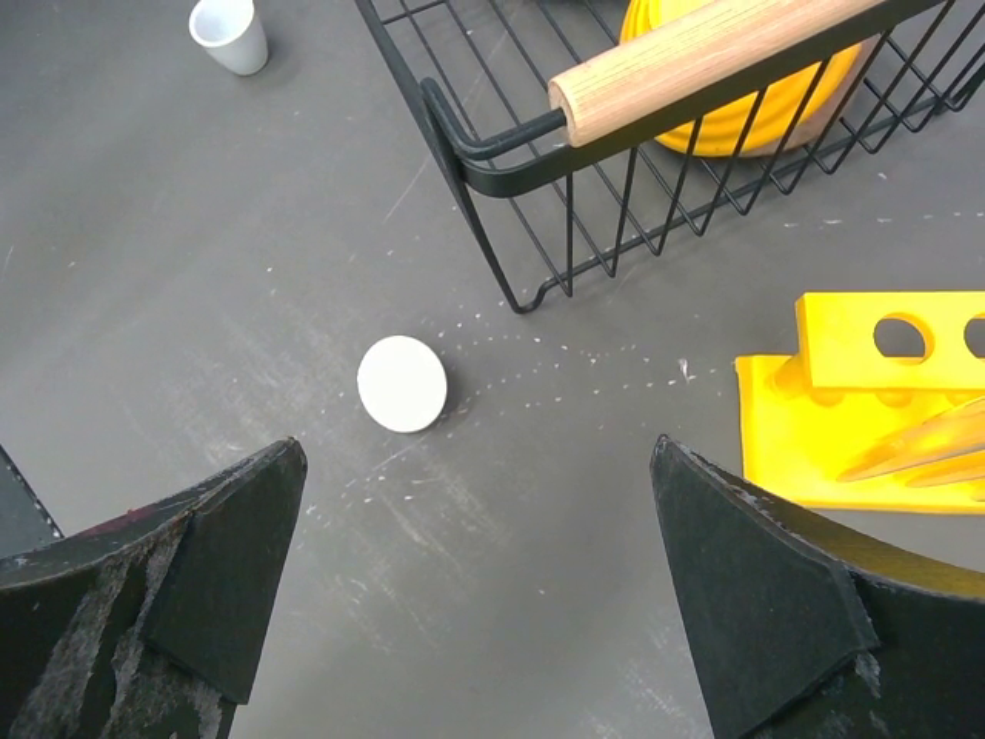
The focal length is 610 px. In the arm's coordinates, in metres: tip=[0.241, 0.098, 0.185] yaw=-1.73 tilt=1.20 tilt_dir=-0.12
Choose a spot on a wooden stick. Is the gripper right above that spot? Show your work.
Wooden stick: pixel (713, 42)
Spot straight below the gripper: (519, 521)
Offset right in the image ~ 0.062 m
Offset up in the image ~ 0.097 m
Image right, in the arm's axes = (cos(yaw), sin(yaw)) = (cos(-1.73), sin(-1.73)) = (-0.159, -0.987)
Image up, in the arm's axes = (-sin(yaw), cos(yaw)) = (0.987, -0.159)
Move = offset right * image right + offset up * image up = 0.062 * (-0.159, -0.987) + 0.097 * (0.987, -0.159) = (0.086, -0.077) m
Goal = tip + move = (0.241, 0.098) + (0.086, -0.077) = (0.327, 0.021) m
Distance to move = sqrt(0.086**2 + (-0.077)**2) = 0.115 m
Lined up (within 0.02 m)? 0.115 >= 0.02, so no
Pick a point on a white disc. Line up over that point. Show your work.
White disc: pixel (402, 381)
Spot straight below the gripper: (519, 521)
Offset right in the image ~ -0.061 m
Offset up in the image ~ 0.073 m
Image right, in the arm's axes = (cos(yaw), sin(yaw)) = (cos(-1.73), sin(-1.73)) = (-0.159, -0.987)
Image up, in the arm's axes = (-sin(yaw), cos(yaw)) = (0.987, -0.159)
Move = offset right * image right + offset up * image up = -0.061 * (-0.159, -0.987) + 0.073 * (0.987, -0.159) = (0.082, 0.049) m
Goal = tip + move = (0.241, 0.098) + (0.082, 0.049) = (0.323, 0.147) m
Distance to move = sqrt(0.082**2 + 0.049**2) = 0.096 m
Lined up before the move (within 0.02 m)? 0.096 >= 0.02, so no
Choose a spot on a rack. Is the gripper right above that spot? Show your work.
Rack: pixel (473, 65)
Spot straight below the gripper: (519, 521)
Offset right in the image ~ -0.025 m
Offset up in the image ~ 0.294 m
Image right, in the arm's axes = (cos(yaw), sin(yaw)) = (cos(-1.73), sin(-1.73)) = (-0.159, -0.987)
Image up, in the arm's axes = (-sin(yaw), cos(yaw)) = (0.987, -0.159)
Move = offset right * image right + offset up * image up = -0.025 * (-0.159, -0.987) + 0.294 * (0.987, -0.159) = (0.294, -0.022) m
Goal = tip + move = (0.241, 0.098) + (0.294, -0.022) = (0.535, 0.076) m
Distance to move = sqrt(0.294**2 + (-0.022)**2) = 0.295 m
Lined up (within 0.02 m)? 0.295 >= 0.02, so no
